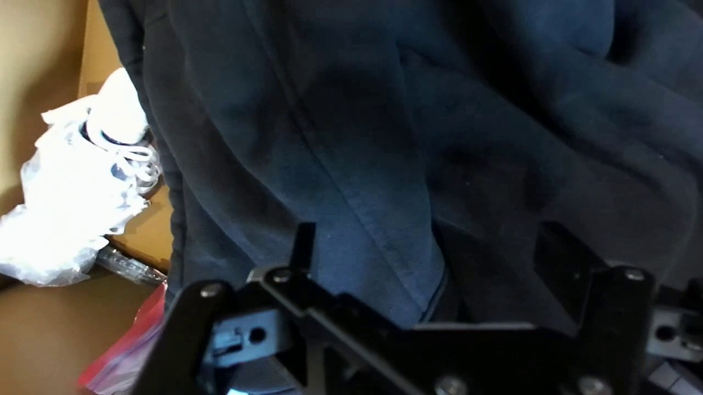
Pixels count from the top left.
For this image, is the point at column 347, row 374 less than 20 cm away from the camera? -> Yes
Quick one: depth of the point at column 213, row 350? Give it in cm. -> 9.2 cm
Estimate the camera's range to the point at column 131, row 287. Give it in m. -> 0.447 m
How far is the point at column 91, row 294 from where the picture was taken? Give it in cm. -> 42.7 cm
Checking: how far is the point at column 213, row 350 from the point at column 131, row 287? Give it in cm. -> 41.9 cm
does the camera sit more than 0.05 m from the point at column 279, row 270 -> Yes
